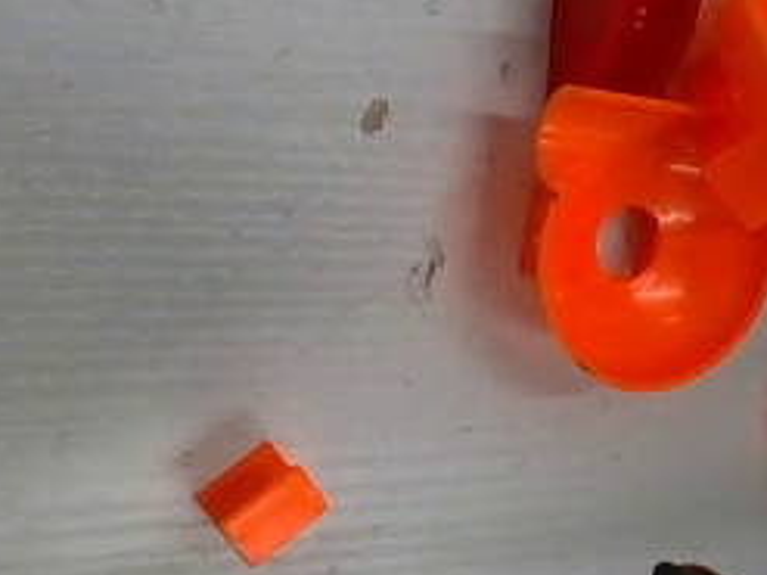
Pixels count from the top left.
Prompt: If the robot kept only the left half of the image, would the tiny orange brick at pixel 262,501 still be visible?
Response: Yes

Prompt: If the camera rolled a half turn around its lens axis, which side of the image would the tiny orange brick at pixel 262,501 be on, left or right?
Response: Right

